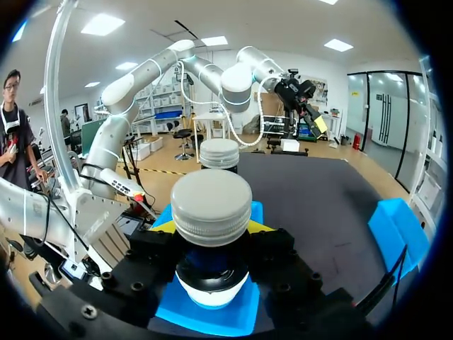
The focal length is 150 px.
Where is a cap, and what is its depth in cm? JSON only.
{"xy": [211, 198], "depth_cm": 7.5}
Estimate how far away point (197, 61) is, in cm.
55.0
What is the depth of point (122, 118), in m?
0.457
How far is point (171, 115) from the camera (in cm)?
393.0
